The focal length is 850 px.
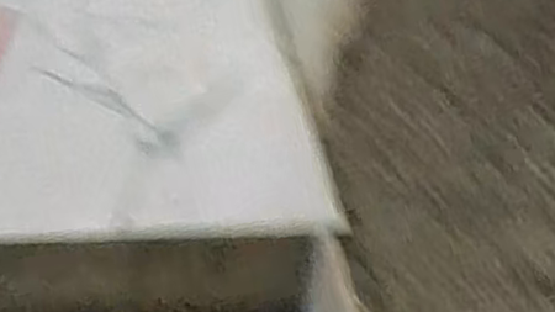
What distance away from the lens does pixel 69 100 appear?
0.636 m

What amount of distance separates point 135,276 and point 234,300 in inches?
2.90

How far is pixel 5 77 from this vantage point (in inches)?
25.59

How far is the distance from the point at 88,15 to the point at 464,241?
1.408 feet

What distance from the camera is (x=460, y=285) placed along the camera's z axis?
16.36 inches

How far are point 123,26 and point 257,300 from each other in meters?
0.267

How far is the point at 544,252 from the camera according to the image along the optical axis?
334 millimetres

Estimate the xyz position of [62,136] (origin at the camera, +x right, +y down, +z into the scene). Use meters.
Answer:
(-0.155, -0.014, 0.605)

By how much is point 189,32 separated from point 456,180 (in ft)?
1.177

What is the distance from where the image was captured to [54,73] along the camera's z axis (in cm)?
66.2

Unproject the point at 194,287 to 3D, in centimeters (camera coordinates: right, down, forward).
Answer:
(-5.8, 9.2, 59.4)

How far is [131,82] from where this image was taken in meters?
0.660

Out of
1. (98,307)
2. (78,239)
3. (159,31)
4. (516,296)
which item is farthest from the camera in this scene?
(159,31)

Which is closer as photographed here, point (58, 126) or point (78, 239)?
point (78, 239)

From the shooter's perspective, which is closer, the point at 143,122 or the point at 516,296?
the point at 516,296

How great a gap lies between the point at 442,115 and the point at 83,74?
1.078 feet

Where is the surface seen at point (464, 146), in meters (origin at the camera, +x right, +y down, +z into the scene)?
(0.087, -0.005, 0.409)

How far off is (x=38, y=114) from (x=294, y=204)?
0.673 feet

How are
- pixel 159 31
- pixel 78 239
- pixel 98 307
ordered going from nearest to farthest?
pixel 78 239
pixel 98 307
pixel 159 31

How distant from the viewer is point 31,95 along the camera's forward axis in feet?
2.086

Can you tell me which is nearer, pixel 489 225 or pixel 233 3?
pixel 489 225

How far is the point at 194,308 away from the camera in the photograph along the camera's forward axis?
23.75 inches

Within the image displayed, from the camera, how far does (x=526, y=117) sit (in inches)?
13.53
